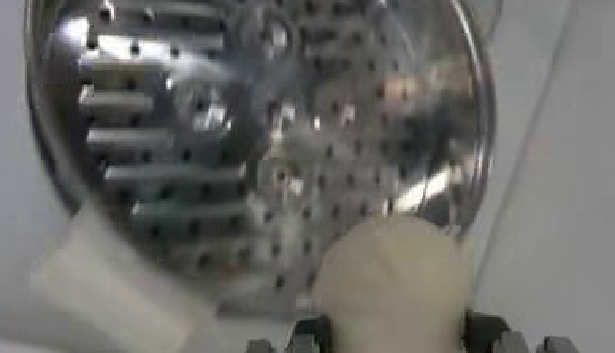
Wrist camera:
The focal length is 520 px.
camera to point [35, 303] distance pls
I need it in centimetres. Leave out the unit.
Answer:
43.2
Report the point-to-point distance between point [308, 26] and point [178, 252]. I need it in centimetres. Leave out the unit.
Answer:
19.6
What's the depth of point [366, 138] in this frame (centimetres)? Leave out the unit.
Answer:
40.2
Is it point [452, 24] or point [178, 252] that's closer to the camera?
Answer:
point [178, 252]
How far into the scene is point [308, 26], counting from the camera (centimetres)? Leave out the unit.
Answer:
41.0
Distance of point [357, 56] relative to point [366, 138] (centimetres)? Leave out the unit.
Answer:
7.0
